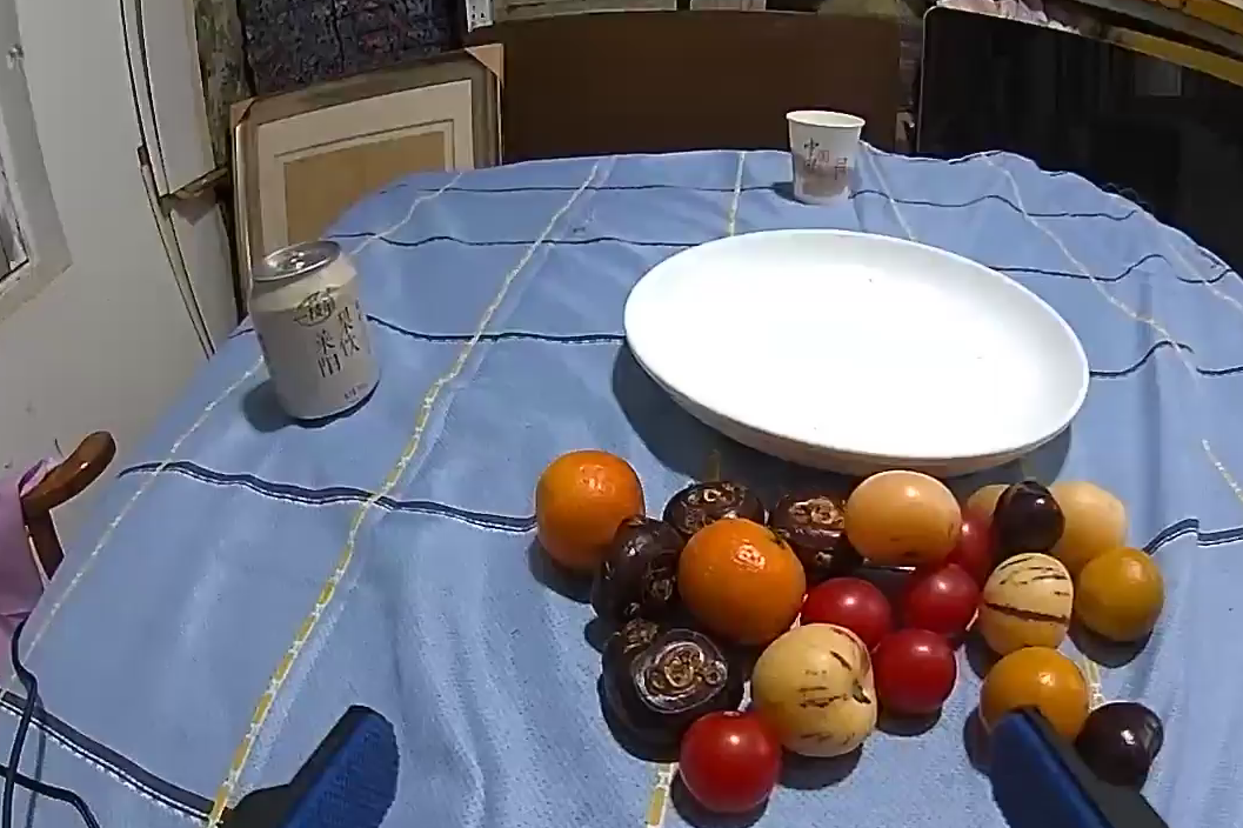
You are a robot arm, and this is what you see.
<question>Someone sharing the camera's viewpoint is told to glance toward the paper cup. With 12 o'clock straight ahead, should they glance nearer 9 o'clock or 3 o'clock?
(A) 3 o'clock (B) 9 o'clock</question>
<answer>A</answer>
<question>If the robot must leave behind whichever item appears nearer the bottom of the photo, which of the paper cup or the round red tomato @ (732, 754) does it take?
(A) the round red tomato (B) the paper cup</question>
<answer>B</answer>
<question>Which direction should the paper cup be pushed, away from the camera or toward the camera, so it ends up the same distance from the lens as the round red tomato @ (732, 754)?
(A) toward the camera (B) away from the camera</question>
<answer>A</answer>
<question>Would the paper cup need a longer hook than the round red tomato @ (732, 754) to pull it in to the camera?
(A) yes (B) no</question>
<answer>A</answer>
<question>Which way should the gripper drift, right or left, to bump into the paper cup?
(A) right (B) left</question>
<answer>A</answer>
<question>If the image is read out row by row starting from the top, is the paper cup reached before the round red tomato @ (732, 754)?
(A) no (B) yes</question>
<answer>B</answer>
